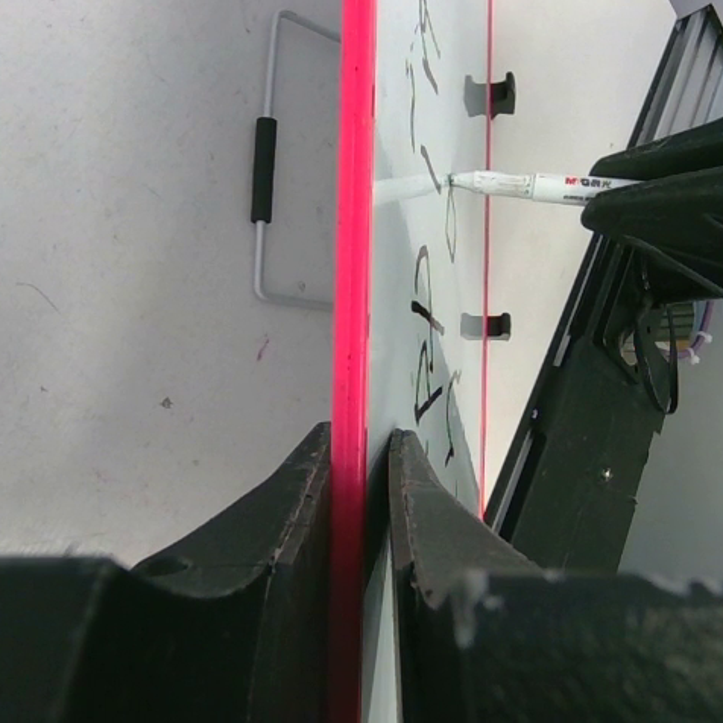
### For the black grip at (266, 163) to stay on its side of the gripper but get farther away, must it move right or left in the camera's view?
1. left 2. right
1.

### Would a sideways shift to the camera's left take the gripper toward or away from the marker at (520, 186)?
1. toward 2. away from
2.

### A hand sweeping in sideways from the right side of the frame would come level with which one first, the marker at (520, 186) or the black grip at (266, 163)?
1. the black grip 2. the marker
2.

